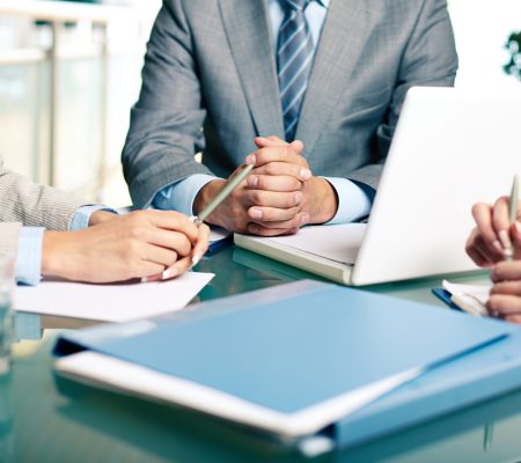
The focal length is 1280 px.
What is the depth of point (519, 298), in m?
1.476
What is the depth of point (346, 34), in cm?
231.5
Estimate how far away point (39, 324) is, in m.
1.479
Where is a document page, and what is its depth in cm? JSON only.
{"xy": [110, 298], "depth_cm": 157.1}
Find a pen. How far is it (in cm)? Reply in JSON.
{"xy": [222, 195], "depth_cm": 174.3}
